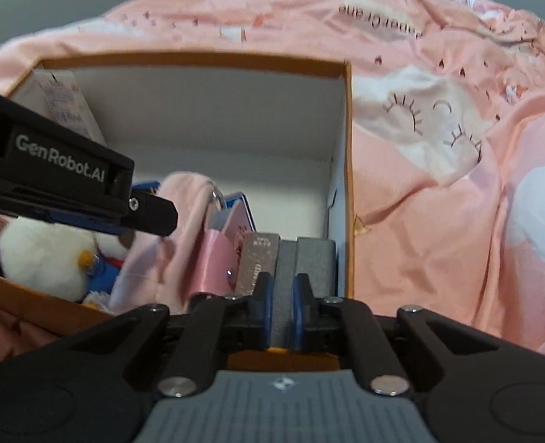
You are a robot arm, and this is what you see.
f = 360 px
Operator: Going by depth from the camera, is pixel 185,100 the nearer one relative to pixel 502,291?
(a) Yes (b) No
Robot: b
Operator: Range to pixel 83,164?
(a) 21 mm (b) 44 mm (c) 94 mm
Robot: c
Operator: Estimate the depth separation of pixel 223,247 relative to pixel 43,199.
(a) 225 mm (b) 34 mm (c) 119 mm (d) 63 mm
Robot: c
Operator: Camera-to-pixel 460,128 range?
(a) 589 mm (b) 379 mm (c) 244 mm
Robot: b
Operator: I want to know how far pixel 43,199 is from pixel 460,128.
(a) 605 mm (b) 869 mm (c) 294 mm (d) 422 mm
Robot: d
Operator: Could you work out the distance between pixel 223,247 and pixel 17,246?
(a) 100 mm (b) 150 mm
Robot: b
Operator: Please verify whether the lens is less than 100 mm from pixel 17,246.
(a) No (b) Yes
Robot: a
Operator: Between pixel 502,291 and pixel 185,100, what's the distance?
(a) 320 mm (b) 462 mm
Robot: a
